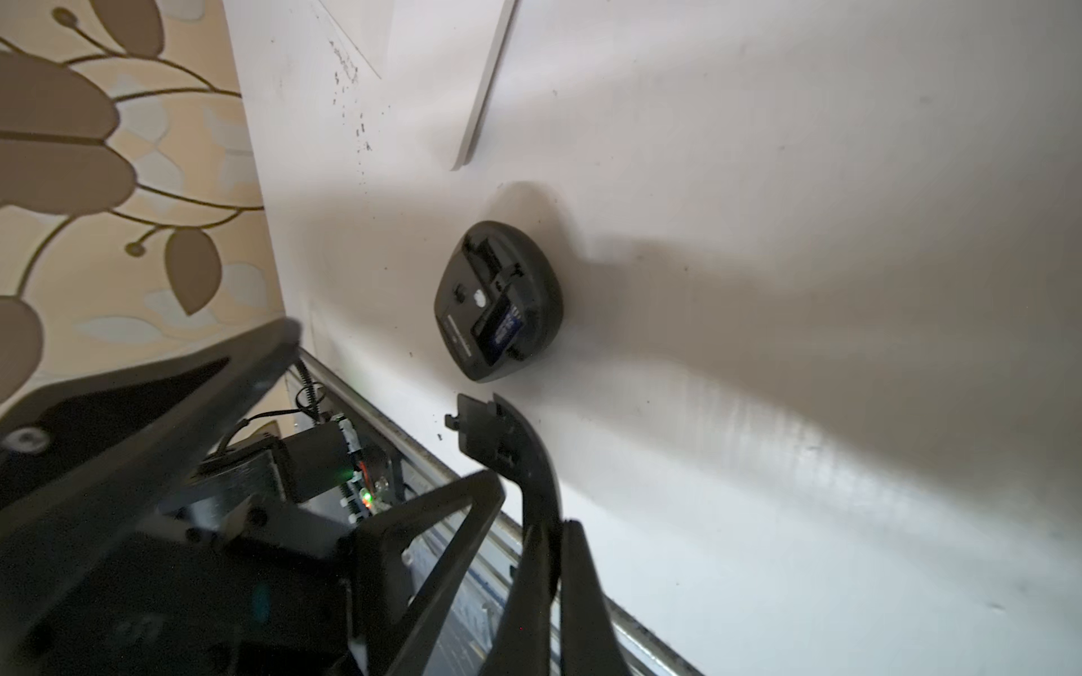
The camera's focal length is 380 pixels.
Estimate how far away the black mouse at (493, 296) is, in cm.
15.8
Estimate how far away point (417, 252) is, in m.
0.234
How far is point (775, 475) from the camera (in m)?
0.121
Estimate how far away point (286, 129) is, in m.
0.361
